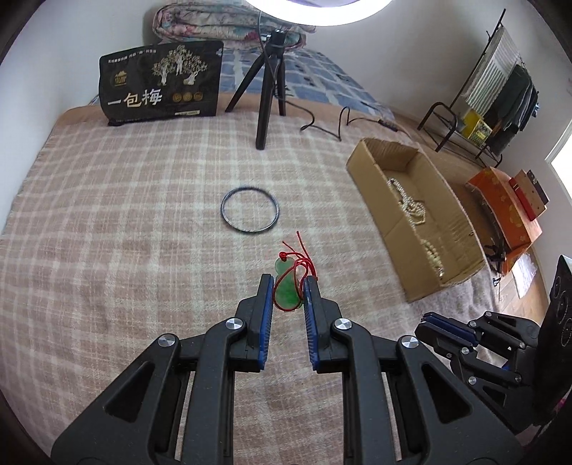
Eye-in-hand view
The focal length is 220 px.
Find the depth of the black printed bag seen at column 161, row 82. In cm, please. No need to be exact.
28 cm
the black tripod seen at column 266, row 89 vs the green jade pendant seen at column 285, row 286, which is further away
the black tripod
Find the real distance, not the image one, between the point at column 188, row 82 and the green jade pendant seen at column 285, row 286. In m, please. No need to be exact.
0.37 m
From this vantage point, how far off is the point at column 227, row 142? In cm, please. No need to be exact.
33 cm
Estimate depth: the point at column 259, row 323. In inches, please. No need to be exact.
3 in
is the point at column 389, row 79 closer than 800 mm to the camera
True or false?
false
